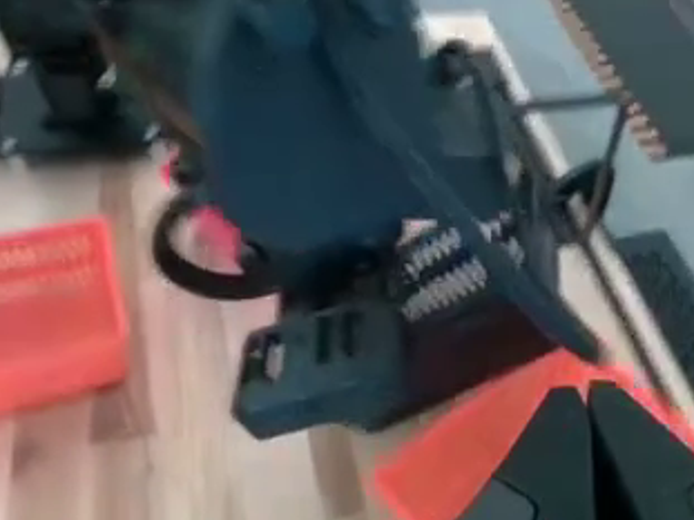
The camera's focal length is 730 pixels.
> What is the depth value of the spot at <556, 18>?
roughly 2.548 m
> Please report how much more distance separates the camera from the spot at <677, 159> than from the spot at <186, 12>.
roughly 1.839 m
> How far back from the lens is the spot at <50, 360>?
roughly 0.481 m
> Assess if the spot at <206, 496> is at a larger distance from the camera than the spot at <358, 295>. Reply YES or NO.
YES
> What's the camera's distance to the spot at <275, 65>?
roughly 0.170 m
> need distance the spot at <358, 295> to the spot at <677, 159>
roughly 2.032 m
> Compute the norm of the vector from the spot at <186, 12> to the spot at <556, 18>.
roughly 2.627 m
